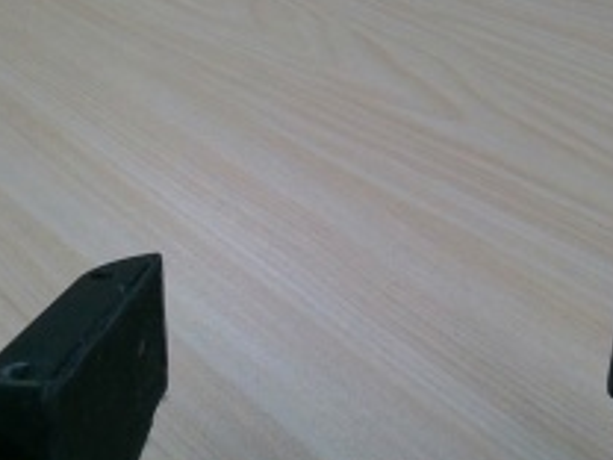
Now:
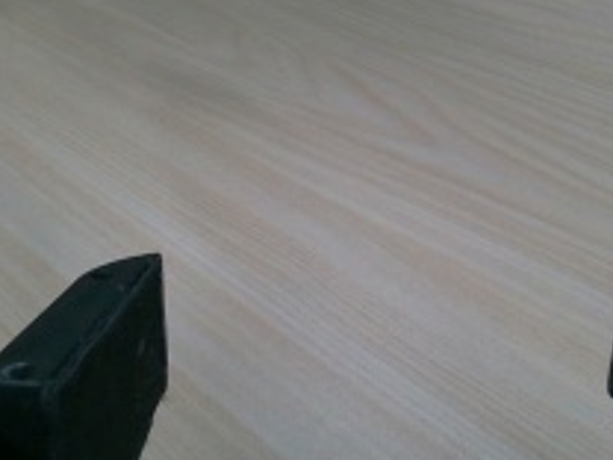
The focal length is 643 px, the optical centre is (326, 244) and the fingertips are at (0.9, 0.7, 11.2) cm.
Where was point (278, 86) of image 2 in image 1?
[297, 54]
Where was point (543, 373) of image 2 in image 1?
[575, 360]
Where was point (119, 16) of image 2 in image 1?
out of view
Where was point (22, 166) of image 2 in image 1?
[28, 131]
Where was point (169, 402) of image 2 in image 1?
[181, 387]
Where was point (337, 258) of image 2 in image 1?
[360, 235]
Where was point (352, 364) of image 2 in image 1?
[376, 347]
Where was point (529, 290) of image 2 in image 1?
[560, 273]
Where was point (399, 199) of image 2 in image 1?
[425, 174]
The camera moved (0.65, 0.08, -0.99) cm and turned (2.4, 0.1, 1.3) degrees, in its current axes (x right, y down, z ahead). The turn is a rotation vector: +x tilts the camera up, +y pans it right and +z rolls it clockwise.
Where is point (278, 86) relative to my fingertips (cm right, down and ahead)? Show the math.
Same point in image 1: (297, 54)
Lens distortion: small, but the parallax is too slight for a reliable depth
Estimated depth ~ 27.3 cm
Right of the camera = (x - centre x) * depth / focal length = (278 - 326) * 27.3 / 643 = -2.0 cm
Down from the camera = (y - centre y) * depth / focal length = (86 - 244) * 27.3 / 643 = -6.7 cm
From the fingertips = (right, down, depth) - fingertips = (-2.0, -6.7, 27.3) - (0.9, 0.7, 11.2) = (-2.9, -7.4, 16.1) cm
Would closing now pinch that exact spot? no
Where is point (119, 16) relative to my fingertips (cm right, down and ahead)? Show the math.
Same point in image 1: out of view, so can't triangulate
Estimated depth ~ 31.5 cm
Right of the camera = (x - centre x) * depth / focal length = (119 - 326) * 31.5 / 643 = -10.1 cm
Down from the camera = (y - centre y) * depth / focal length = (16 - 244) * 31.5 / 643 = -11.2 cm
From the fingertips = (right, down, depth) - fingertips = (-10.1, -11.2, 31.5) - (0.9, 0.7, 11.2) = (-11.0, -11.9, 20.3) cm
Would closing now pinch that exact spot? no
